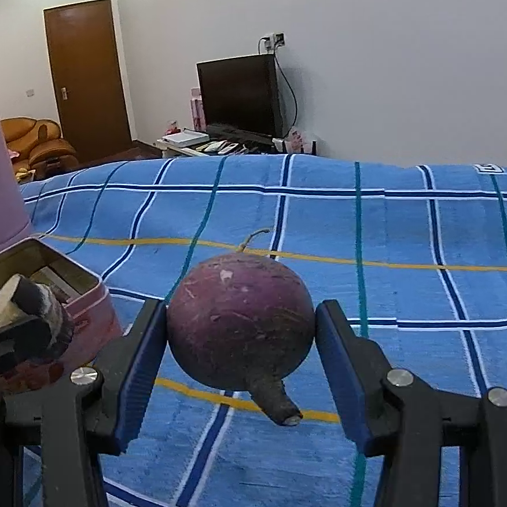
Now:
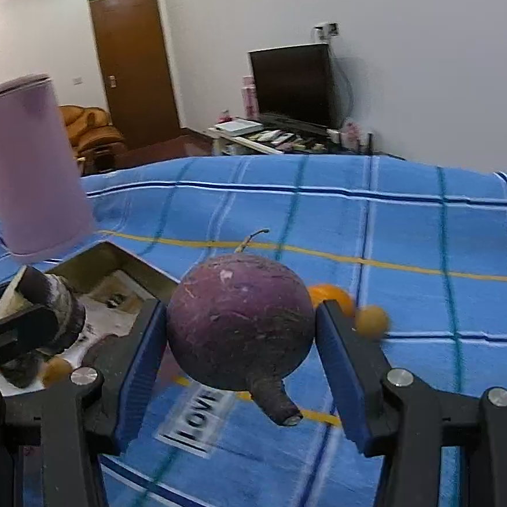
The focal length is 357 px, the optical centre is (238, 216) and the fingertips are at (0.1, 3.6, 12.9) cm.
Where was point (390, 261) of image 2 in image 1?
[303, 253]
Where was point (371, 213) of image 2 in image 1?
[285, 208]
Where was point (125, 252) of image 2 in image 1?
[54, 251]
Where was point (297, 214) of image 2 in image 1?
[213, 211]
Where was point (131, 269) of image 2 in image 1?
[57, 266]
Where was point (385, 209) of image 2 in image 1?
[300, 204]
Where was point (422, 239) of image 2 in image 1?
[336, 231]
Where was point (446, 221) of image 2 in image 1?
[361, 213]
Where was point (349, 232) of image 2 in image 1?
[262, 226]
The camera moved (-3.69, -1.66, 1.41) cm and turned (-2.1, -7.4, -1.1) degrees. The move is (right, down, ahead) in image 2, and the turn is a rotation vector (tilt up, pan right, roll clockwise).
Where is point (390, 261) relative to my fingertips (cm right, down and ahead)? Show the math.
Same point in image 1: (303, 253)
Lens distortion: too large to triangulate
Depth by eye ≈ 29.6 cm
Right of the camera ≈ 13.6 cm
Down from the camera ≈ 4.1 cm
Offset = (right, down, depth) - fingertips = (13.6, 4.1, 29.6) - (0.1, 3.6, 12.9) = (13.5, 0.5, 16.7) cm
Would closing now pinch that exact spot? no
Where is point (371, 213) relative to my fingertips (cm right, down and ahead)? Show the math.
Same point in image 1: (285, 208)
Lens distortion: too large to triangulate
Depth by eye ≈ 33.5 cm
Right of the camera ≈ 13.1 cm
Down from the camera ≈ -0.2 cm
Offset = (right, down, depth) - fingertips = (13.1, -0.2, 33.5) - (0.1, 3.6, 12.9) = (13.0, -3.8, 20.6) cm
Would closing now pinch that exact spot? no
